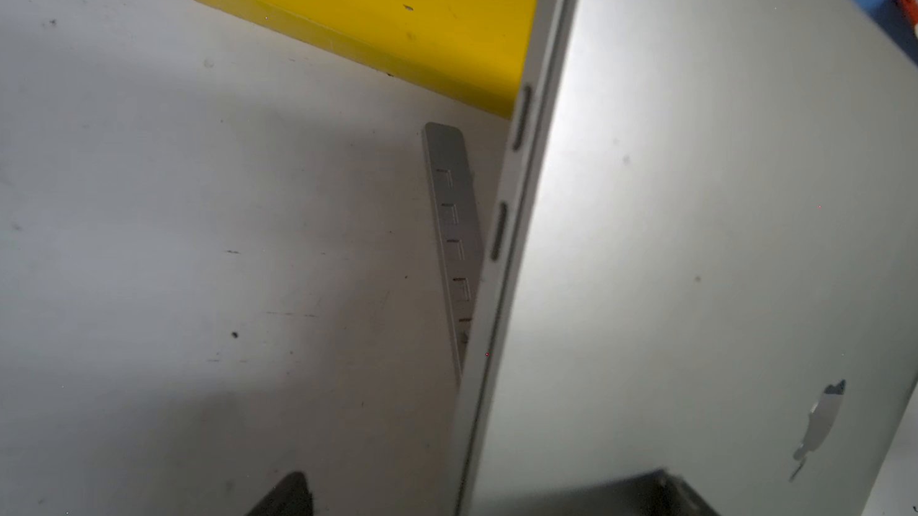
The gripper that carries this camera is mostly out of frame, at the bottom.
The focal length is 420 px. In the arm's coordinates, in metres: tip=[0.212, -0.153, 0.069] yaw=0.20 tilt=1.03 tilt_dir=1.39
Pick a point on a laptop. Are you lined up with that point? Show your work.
Laptop: at (748, 186)
Going straight down, the gripper lands at: (487, 492)
Error right in the picture: about 0.024 m
Error up in the picture: about 0.052 m
Picture right, in the arm's axes = (cos(yaw), sin(yaw)) = (cos(0.20), sin(0.20)) = (0.980, 0.199)
Picture up, in the arm's axes = (-sin(yaw), cos(yaw)) = (-0.199, 0.980)
Move = error right * picture right + error up * picture up = 0.024 * (0.980, 0.199) + 0.052 * (-0.199, 0.980) = (0.013, 0.056) m
New position = tip + move = (0.212, -0.153) + (0.013, 0.056) = (0.225, -0.097) m
Distance to move = sqrt(0.013^2 + 0.056^2) = 0.057 m
Lined up (within 0.02 m)? 0.057 >= 0.02, so no
